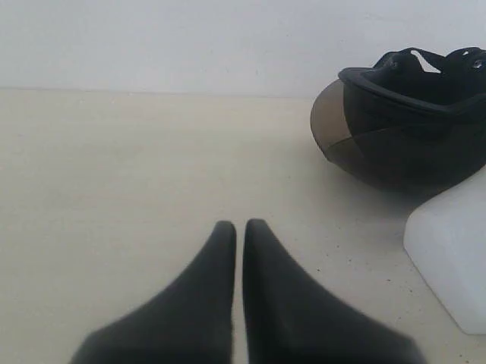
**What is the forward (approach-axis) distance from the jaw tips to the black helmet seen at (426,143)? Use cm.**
21.3 cm

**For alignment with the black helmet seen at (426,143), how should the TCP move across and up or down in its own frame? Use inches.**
right 6.3 in and down 1.0 in

